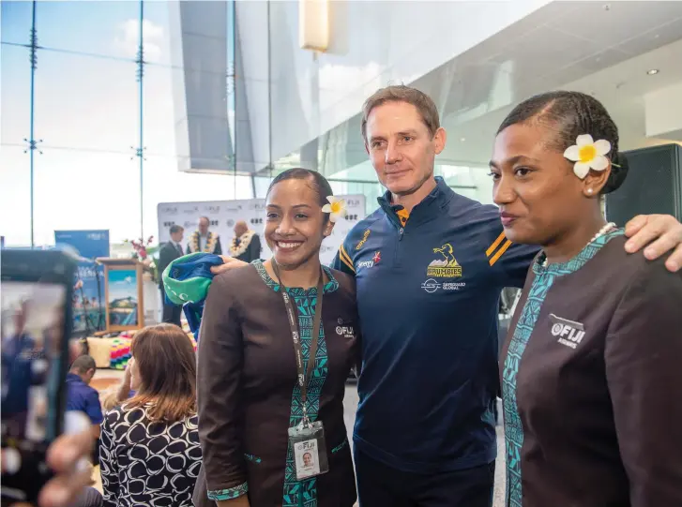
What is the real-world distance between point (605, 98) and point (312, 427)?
7.97m

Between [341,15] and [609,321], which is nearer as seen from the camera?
[609,321]

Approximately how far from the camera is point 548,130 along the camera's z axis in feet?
3.14

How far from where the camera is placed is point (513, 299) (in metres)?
6.02

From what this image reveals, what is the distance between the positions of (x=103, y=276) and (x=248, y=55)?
563 cm

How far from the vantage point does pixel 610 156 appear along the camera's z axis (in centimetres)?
96

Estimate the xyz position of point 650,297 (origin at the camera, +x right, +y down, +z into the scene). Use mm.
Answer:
(514, 73, 760)

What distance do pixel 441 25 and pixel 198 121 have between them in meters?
5.58

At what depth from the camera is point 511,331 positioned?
1059 millimetres

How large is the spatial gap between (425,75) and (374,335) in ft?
18.1

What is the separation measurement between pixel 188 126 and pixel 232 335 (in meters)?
8.92

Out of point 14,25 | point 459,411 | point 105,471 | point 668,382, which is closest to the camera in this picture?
point 668,382

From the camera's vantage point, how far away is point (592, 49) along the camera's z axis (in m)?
5.44

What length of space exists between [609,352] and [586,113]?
1.67ft

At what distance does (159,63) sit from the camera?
354 inches

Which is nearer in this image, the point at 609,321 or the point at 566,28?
the point at 609,321

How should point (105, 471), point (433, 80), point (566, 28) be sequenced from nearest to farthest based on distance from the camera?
1. point (105, 471)
2. point (566, 28)
3. point (433, 80)

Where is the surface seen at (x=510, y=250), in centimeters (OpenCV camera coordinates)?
(52, -1, 141)

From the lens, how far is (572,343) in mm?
834

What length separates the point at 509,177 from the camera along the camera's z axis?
39.2 inches

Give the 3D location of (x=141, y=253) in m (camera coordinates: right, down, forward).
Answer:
(-3.41, 0.00, 7.81)

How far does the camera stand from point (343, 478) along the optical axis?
1384 millimetres

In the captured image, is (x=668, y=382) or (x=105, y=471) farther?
(x=105, y=471)
